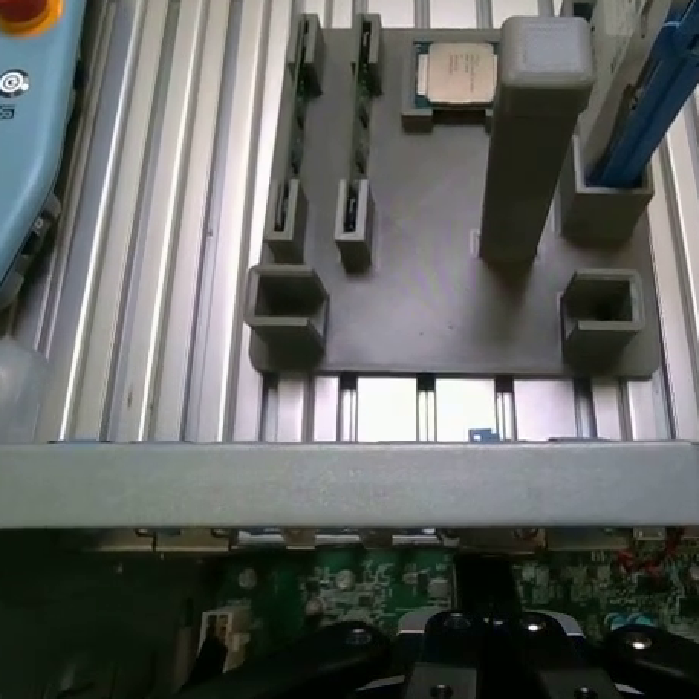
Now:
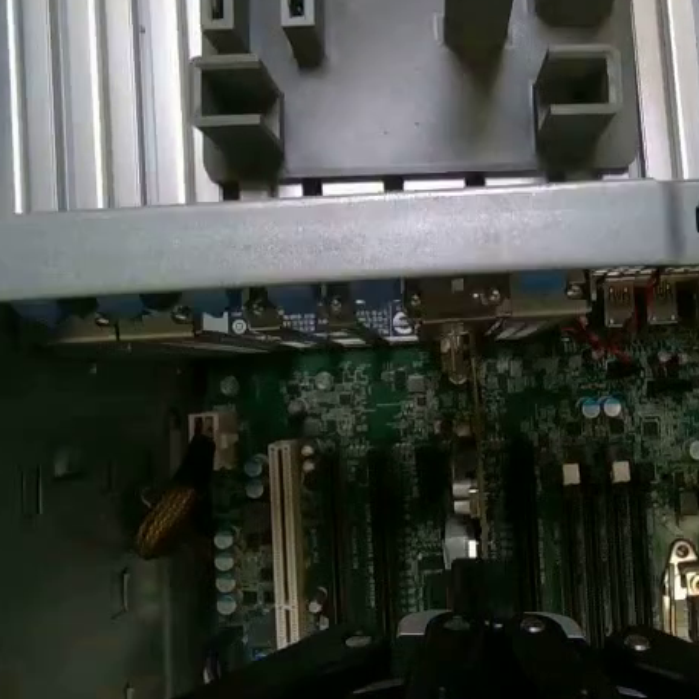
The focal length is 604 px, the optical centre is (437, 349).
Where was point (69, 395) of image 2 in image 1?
[92, 597]
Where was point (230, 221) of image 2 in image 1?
[286, 462]
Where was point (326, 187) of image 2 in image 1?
[362, 381]
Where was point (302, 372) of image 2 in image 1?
[323, 568]
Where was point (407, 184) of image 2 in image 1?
[439, 382]
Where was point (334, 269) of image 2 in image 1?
[381, 517]
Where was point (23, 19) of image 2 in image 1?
[110, 222]
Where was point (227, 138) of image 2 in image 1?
[274, 334]
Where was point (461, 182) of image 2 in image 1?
[491, 383]
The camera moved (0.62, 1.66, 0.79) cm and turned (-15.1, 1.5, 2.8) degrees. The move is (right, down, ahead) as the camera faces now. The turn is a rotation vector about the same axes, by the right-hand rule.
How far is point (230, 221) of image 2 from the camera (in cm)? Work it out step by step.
In image 1: (286, 462)
Lens distortion: small
With the camera's turn undone = (286, 462) rotated by (15.1, -1.5, -2.8) degrees = (273, 309)
Parallax in y = 309 - 221 = 88 px
Pixels from centre = 309 - 349 = -40 px
Depth = (focal length * move down - pixels from centre * move ahead) / parallax = (604 * 1.66 - (-40) * 0.79) / 88 = (1002.64 - (-31.6)) / 88 = 1034.24 / 88 = 11.8 cm
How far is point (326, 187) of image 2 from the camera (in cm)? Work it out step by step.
In image 1: (362, 381)
Lens distortion: small
With the camera's turn undone = (362, 381) rotated by (15.1, -1.5, -2.8) degrees = (342, 224)
Parallax in y = 224 - 187 = 37 px
Pixels from centre = 224 - 349 = -125 px
Depth = (focal length * move down - pixels from centre * move ahead) / parallax = (604 * 1.66 - (-125) * 0.79) / 37 = (1002.64 - (-98.75)) / 37 = 1101.39 / 37 = 29.8 cm
